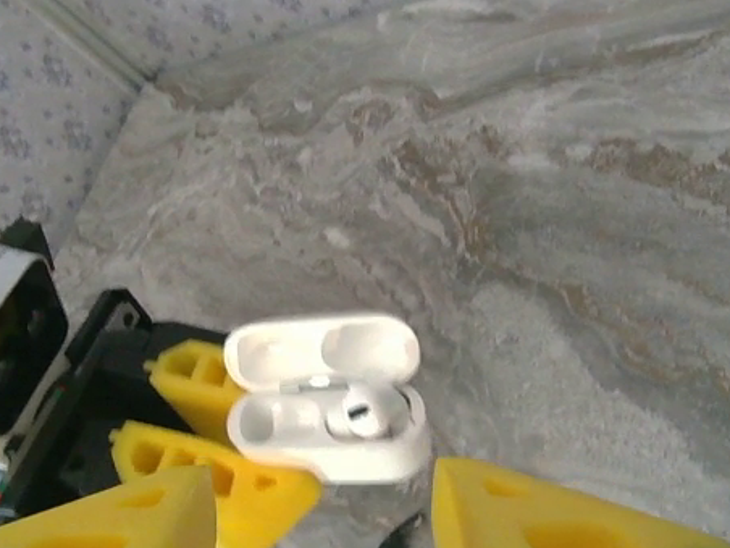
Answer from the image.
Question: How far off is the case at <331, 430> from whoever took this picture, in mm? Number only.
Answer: 183

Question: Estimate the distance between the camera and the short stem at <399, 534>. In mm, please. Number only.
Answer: 357

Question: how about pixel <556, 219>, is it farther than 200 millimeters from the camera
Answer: Yes.

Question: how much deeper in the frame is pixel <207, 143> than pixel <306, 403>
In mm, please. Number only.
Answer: 489

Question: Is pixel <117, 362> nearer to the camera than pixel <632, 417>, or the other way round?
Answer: pixel <117, 362>

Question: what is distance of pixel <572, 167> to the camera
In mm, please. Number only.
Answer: 414

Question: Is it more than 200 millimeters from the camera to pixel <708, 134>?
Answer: Yes.

